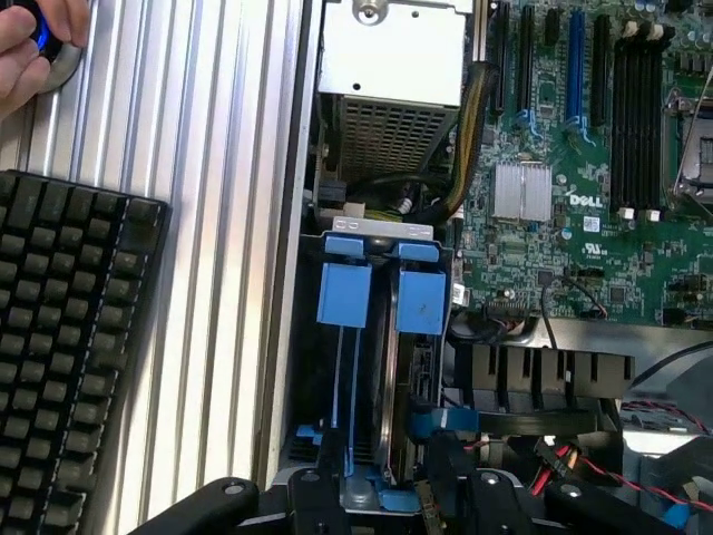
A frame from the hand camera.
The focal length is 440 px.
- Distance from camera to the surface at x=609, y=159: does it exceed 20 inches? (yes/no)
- no
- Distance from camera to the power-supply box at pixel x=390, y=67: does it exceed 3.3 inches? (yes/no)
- yes
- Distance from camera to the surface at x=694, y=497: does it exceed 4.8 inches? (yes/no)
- yes
